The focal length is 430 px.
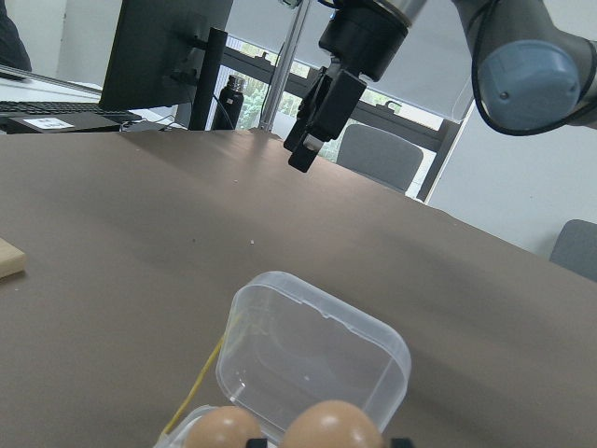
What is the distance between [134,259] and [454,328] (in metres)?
0.40

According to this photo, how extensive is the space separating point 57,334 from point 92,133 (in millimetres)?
535

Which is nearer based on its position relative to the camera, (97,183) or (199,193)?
(97,183)

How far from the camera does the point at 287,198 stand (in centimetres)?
81.6

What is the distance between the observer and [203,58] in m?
1.04

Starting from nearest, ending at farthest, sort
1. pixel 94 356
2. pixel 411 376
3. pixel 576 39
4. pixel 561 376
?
pixel 94 356, pixel 576 39, pixel 411 376, pixel 561 376

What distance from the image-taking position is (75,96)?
134.2 cm

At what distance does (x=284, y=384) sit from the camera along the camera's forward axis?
0.26 meters

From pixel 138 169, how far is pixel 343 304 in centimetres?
55.3

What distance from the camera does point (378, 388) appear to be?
0.724ft

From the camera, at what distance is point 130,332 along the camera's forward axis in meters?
0.35

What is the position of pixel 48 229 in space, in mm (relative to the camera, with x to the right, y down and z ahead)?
(-259, 3, 449)

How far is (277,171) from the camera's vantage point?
0.96 metres

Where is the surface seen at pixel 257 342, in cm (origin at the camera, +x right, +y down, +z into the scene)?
(-2.4, 6.7, 25.1)

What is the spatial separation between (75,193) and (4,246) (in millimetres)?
182

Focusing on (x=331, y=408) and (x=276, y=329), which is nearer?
(x=331, y=408)

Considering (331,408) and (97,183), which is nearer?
(331,408)

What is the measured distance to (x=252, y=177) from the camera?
85.6 centimetres

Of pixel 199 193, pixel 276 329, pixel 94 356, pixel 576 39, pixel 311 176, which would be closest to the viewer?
pixel 276 329

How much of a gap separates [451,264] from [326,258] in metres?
0.29

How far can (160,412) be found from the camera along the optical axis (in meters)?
0.29

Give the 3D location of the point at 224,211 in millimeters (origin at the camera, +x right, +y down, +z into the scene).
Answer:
(-112, -23, 654)

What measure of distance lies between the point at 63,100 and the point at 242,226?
0.96 m
